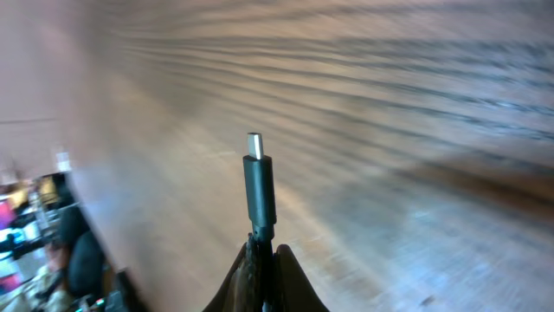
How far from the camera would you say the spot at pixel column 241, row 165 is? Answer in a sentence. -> The spot at pixel column 241, row 165 sits 6.4 inches from the camera.
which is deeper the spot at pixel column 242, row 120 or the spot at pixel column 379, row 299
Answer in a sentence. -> From the camera's viewpoint, the farther of the spot at pixel column 242, row 120 and the spot at pixel column 379, row 299 is the spot at pixel column 242, row 120.
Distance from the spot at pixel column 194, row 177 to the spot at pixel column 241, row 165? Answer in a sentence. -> Measured point to point, the spot at pixel column 241, row 165 and the spot at pixel column 194, row 177 are 2.3 inches apart.
